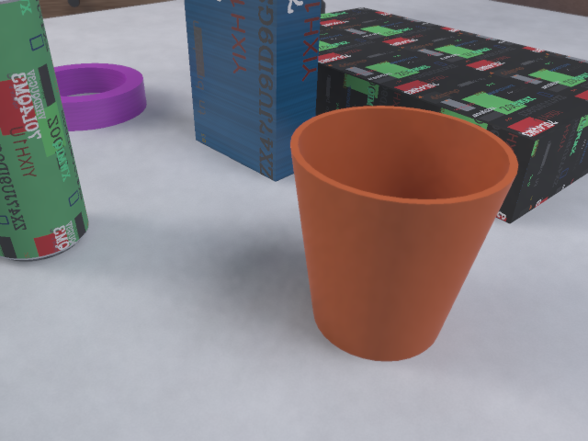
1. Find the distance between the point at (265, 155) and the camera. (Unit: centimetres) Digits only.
35.6
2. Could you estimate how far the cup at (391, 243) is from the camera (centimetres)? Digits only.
18.2
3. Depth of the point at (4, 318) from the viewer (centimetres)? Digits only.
24.4
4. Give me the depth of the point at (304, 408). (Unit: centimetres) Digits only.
20.7
